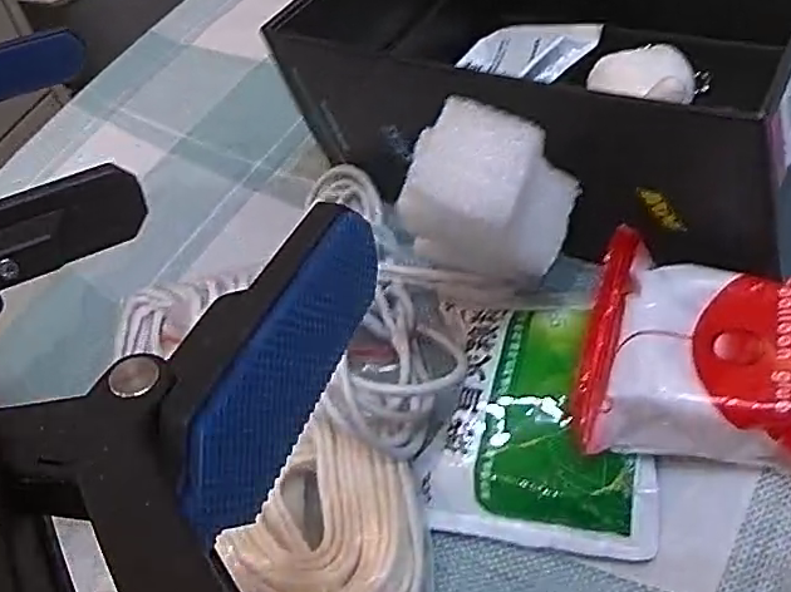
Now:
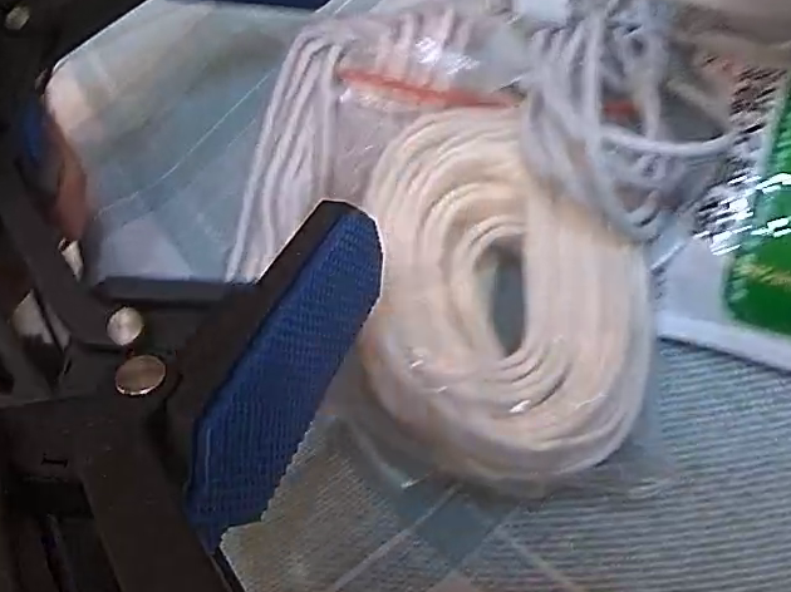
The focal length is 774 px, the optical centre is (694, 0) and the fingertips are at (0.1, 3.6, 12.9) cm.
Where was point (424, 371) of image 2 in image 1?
[253, 568]
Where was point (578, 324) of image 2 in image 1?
[362, 524]
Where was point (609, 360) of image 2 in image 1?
[388, 549]
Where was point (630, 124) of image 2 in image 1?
[390, 365]
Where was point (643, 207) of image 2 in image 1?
[402, 433]
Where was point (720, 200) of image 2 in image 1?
[461, 421]
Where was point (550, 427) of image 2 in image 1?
out of view
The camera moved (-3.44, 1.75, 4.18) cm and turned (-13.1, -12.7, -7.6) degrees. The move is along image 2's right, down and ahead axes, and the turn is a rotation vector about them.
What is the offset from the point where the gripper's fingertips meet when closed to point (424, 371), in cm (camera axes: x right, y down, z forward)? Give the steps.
Same point in image 1: (253, 568)
Lens distortion: too large to triangulate
Depth ≈ 11.5 cm
Right of the camera ≈ -4.6 cm
Down from the camera ≈ 6.3 cm
From the fingertips = (right, down, depth) - fingertips = (-4.6, 6.3, 11.5) - (0.1, 3.6, 12.9) = (-4.7, 2.7, -1.4) cm
Between the fingers? no
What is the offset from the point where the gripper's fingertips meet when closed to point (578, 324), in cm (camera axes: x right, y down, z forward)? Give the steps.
Same point in image 1: (362, 524)
Lens distortion: too large to triangulate
Depth ≈ 13.0 cm
Right of the camera ≈ -2.1 cm
Down from the camera ≈ 5.9 cm
From the fingertips = (right, down, depth) - fingertips = (-2.1, 5.9, 13.0) - (0.1, 3.6, 12.9) = (-2.2, 2.3, 0.1) cm
Between the fingers? no
